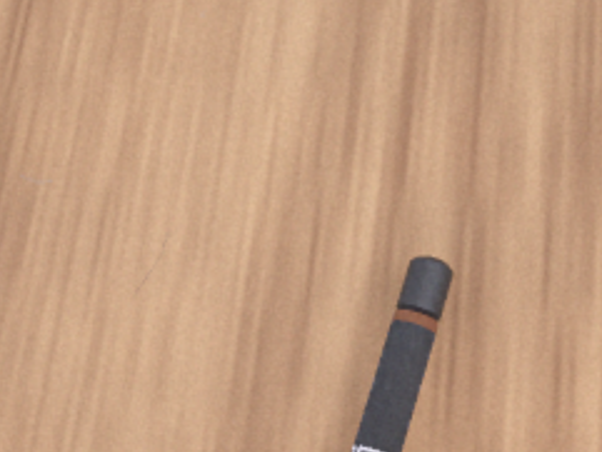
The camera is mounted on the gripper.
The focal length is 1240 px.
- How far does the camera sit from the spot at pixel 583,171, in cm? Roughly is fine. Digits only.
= 21
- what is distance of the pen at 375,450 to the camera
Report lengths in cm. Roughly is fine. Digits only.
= 19
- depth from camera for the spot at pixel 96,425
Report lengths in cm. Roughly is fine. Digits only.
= 21
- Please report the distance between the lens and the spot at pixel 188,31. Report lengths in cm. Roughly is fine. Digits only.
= 24
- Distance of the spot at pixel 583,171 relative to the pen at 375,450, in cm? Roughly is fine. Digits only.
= 6
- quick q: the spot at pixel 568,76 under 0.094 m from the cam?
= no
